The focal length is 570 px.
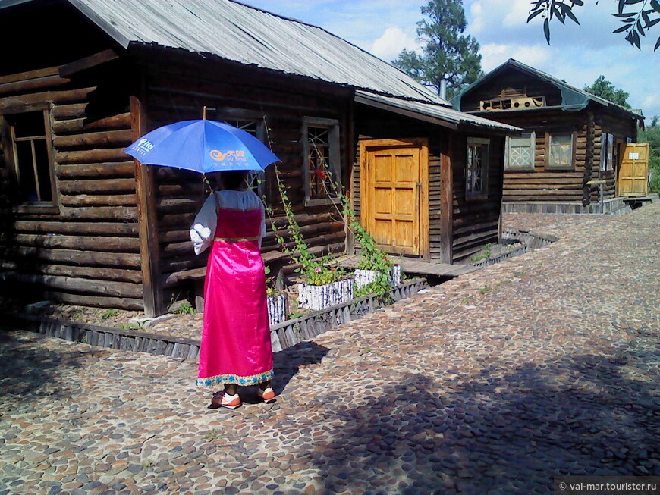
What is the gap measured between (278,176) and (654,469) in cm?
692

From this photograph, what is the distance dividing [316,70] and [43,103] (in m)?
4.31

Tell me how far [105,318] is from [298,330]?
9.11 feet

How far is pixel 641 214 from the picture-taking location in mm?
20062

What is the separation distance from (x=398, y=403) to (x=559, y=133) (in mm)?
17809

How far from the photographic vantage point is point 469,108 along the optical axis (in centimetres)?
2191

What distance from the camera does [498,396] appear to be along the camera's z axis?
4.48 m

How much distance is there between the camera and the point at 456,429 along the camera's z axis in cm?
394

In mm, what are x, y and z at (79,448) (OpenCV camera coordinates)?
(-1722, 1381, 3900)

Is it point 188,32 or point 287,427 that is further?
point 188,32

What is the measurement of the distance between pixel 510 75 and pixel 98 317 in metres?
17.9

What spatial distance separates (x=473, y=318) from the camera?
6.96 meters

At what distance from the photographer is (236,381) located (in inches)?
176

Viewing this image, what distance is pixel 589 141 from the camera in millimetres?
19375

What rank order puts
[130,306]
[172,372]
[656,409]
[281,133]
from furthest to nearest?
1. [281,133]
2. [130,306]
3. [172,372]
4. [656,409]

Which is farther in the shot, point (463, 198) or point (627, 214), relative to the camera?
point (627, 214)

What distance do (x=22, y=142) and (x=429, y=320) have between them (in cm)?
646

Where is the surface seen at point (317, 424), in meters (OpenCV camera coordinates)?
(-0.09, 1.30, 4.18)

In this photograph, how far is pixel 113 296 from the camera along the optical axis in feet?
25.2

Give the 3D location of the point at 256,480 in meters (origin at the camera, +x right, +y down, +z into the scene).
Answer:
(-0.44, 1.40, 3.40)

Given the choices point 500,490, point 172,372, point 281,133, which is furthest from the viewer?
point 281,133

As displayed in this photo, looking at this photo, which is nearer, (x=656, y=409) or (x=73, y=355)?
(x=656, y=409)

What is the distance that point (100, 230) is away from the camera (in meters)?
7.54
